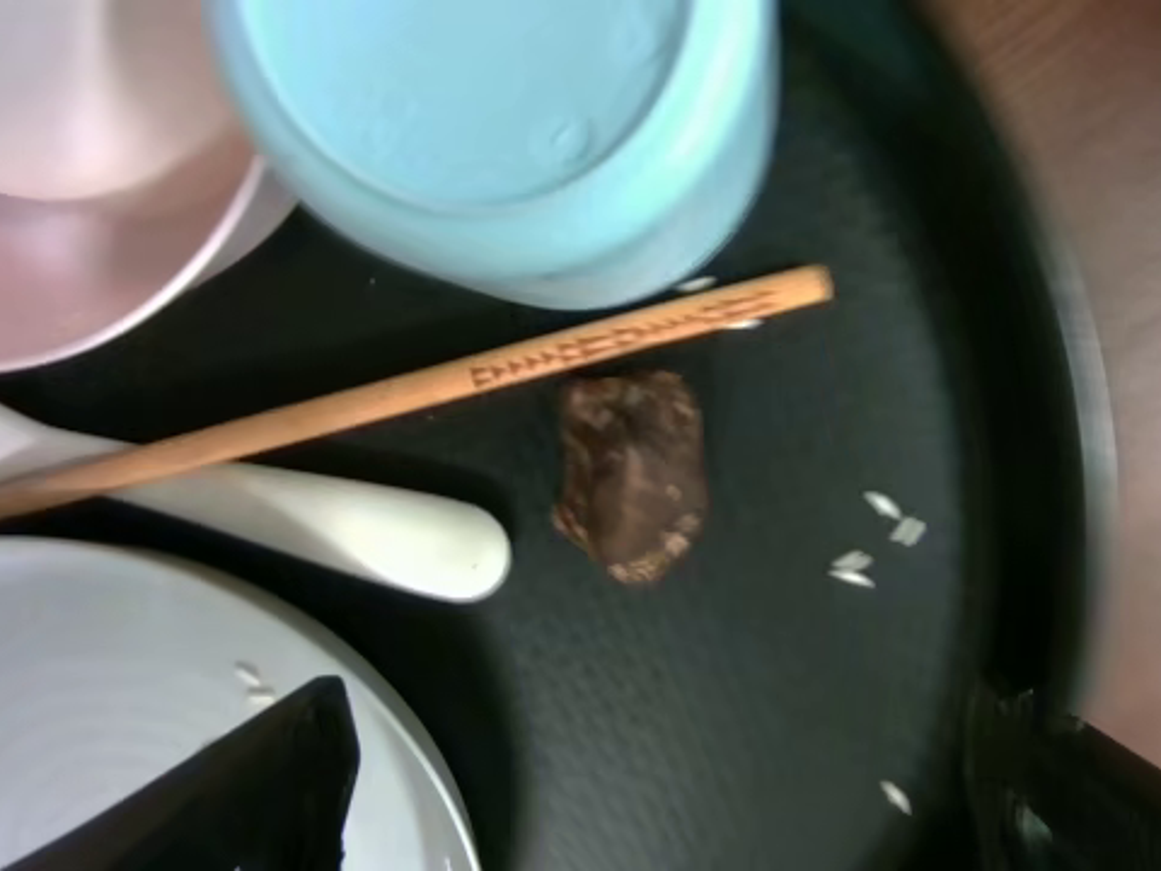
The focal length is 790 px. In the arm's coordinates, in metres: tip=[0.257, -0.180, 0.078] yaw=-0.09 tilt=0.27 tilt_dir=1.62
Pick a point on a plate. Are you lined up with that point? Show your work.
Plate: at (81, 652)
Where the gripper would land: (676, 542)
Gap right in the image ≈ -0.141 m
Gap up in the image ≈ -0.034 m
Image right, in the arm's axes = (cos(yaw), sin(yaw)) = (cos(-0.09), sin(-0.09)) = (0.996, -0.090)
Image up, in the arm's axes = (-sin(yaw), cos(yaw)) = (0.090, 0.996)
Move = gap right × image right + gap up × image up = -0.141 × (0.996, -0.090) + (-0.034) × (0.090, 0.996) = (-0.143, -0.021) m
New position = tip + move = (0.257, -0.180) + (-0.143, -0.021) = (0.114, -0.201) m
Length of the move = √((-0.143)² + (-0.021)²) = 0.145 m
Lined up (within 0.02 m)? 0.145 ≥ 0.02, so no
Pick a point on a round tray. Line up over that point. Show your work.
Round tray: at (678, 724)
Where the gripper would land: (676, 542)
Gap right in the image ≈ 0.001 m
Gap up in the image ≈ -0.052 m
Image right, in the arm's axes = (cos(yaw), sin(yaw)) = (cos(-0.09), sin(-0.09)) = (0.996, -0.090)
Image up, in the arm's axes = (-sin(yaw), cos(yaw)) = (0.090, 0.996)
Move = gap right × image right + gap up × image up = 0.001 × (0.996, -0.090) + (-0.052) × (0.090, 0.996) = (-0.004, -0.052) m
New position = tip + move = (0.257, -0.180) + (-0.004, -0.052) = (0.253, -0.232) m
Length of the move = √((-0.004)² + (-0.052)²) = 0.052 m
Lined up to begin with (within 0.02 m)? 0.052 ≥ 0.02, so no
